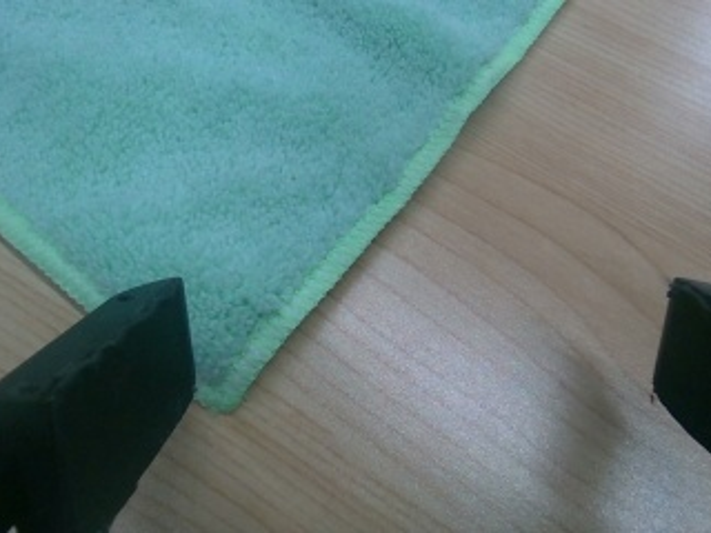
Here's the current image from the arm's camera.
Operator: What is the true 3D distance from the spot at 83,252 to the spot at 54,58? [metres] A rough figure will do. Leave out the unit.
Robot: 0.07
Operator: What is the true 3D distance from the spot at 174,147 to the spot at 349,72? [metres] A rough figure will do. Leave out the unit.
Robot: 0.06
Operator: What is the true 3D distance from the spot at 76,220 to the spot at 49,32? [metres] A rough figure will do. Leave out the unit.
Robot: 0.07
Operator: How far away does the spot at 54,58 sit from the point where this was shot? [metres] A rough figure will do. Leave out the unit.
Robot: 0.15
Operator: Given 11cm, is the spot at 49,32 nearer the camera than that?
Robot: nope
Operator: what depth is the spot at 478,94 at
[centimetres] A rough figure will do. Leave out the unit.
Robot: 14
